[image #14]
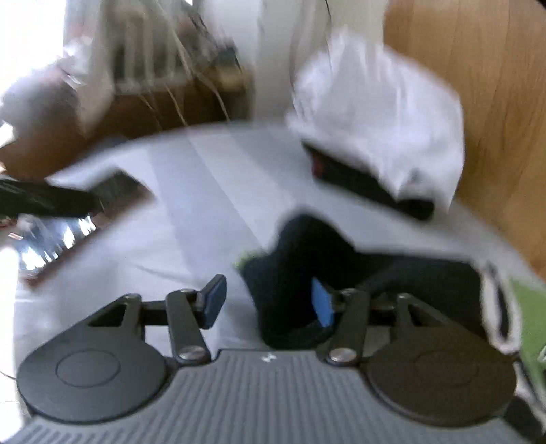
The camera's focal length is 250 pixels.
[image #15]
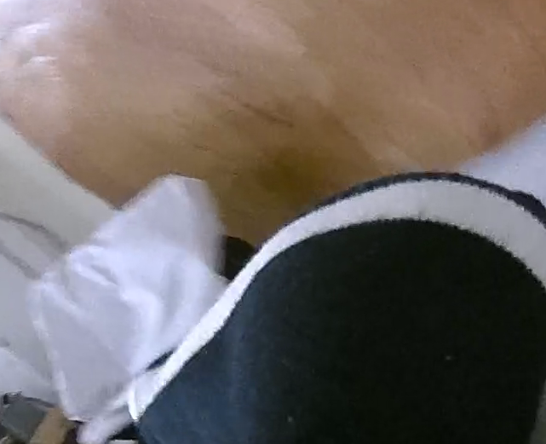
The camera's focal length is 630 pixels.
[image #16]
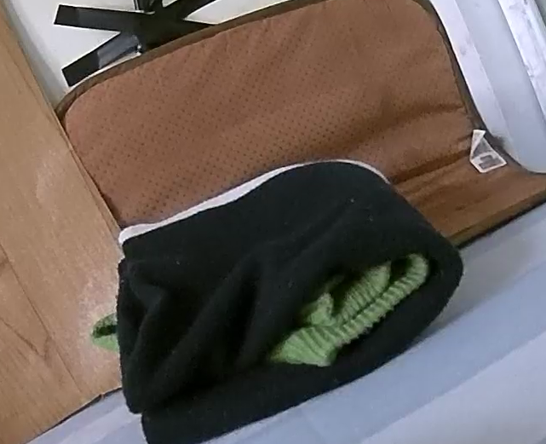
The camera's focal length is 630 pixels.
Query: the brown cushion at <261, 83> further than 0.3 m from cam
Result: yes
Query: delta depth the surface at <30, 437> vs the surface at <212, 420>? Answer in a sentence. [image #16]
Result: The surface at <30, 437> is farther from the camera than the surface at <212, 420> by 0.147 m.
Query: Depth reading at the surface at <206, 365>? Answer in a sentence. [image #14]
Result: Measured from the camera, the surface at <206, 365> is 0.051 m away.
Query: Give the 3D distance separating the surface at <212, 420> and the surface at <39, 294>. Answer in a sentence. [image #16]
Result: A string stretched from the surface at <212, 420> to the surface at <39, 294> would measure 0.232 m.
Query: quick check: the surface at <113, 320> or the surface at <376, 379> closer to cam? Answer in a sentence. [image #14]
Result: Of the surface at <113, 320> and the surface at <376, 379>, the camera is closer to the surface at <376, 379>.
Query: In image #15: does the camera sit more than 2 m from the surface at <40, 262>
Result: no
